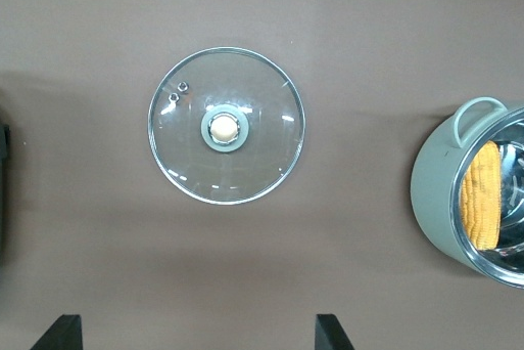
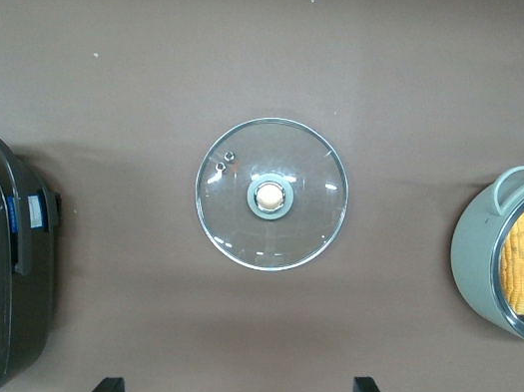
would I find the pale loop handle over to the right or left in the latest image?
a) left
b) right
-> b)
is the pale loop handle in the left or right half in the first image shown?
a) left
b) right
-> b)
